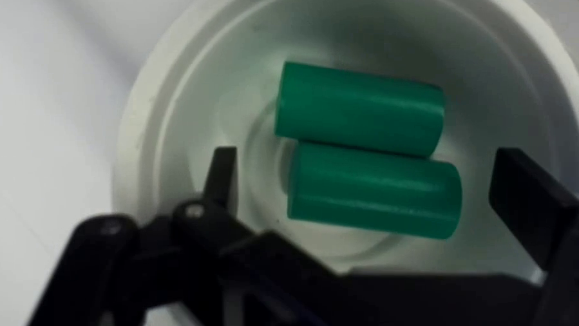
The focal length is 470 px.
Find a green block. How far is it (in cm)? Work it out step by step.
Location: (380, 191)
Endpoints: (288, 179), (461, 203)
Apparent size = sqrt((461 - 288)**2 + (203 - 179)**2) = 175 px
True size ~ 6.4 cm
Distance = focal length * true size / apparent size = 470 * 6.4 / 175 = 17.2 cm
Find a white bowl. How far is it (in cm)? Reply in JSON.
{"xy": [366, 4], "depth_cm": 16.4}
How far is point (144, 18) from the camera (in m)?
0.201
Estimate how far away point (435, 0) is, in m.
0.158
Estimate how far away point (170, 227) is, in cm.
11.2
